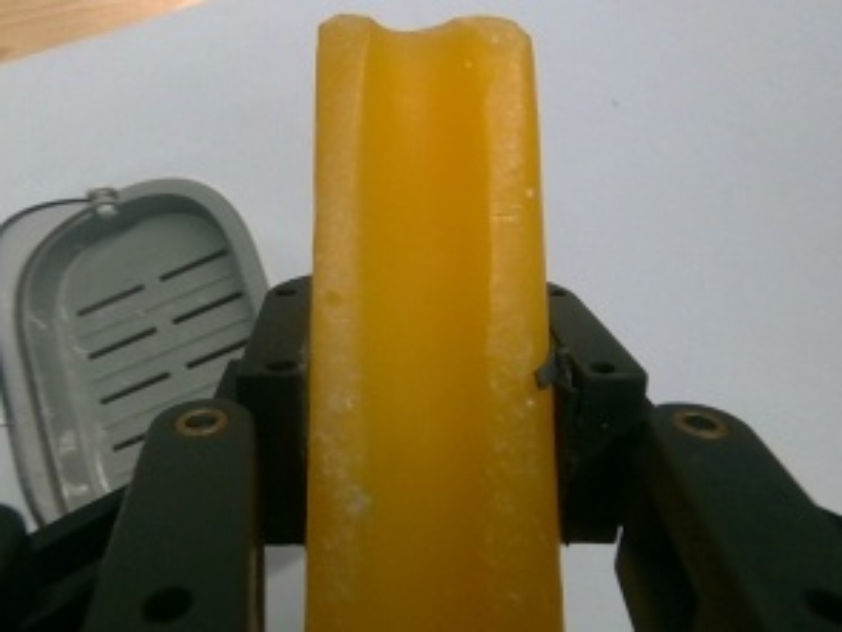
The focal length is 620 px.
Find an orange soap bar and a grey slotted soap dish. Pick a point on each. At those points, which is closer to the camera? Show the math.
Orange soap bar: at (436, 604), depth ≈ 7.7 cm
Grey slotted soap dish: at (120, 277), depth ≈ 21.1 cm
Compare the depths: 7.7 < 21.1
Closer to the camera: orange soap bar
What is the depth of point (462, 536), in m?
0.079
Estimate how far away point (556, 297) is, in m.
0.104
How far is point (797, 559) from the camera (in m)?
0.056
